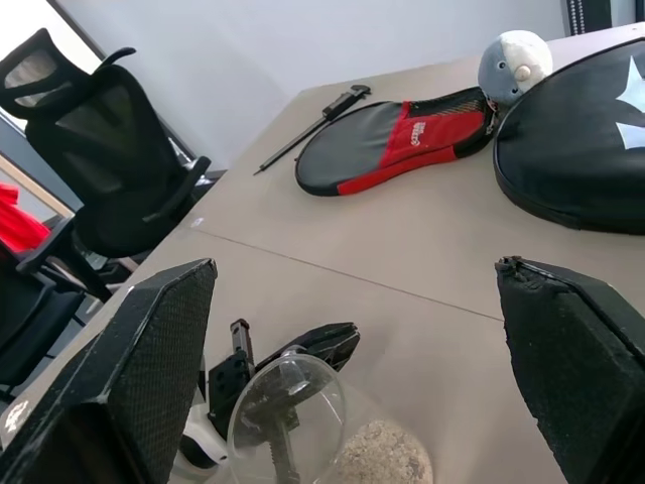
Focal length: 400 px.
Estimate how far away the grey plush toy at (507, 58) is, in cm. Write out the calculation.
Physical span: about 6.1 cm
Opposite edges: (494, 41), (530, 87)
Span in the image = sqrt((530 - 494)^2 + (87 - 41)^2) = 58 px
Depth = focal length * physical span / span in the image = 400 * 6.1 / 58 = 42.1 cm
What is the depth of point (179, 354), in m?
0.07
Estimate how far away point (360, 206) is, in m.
0.47
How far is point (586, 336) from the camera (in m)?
0.07
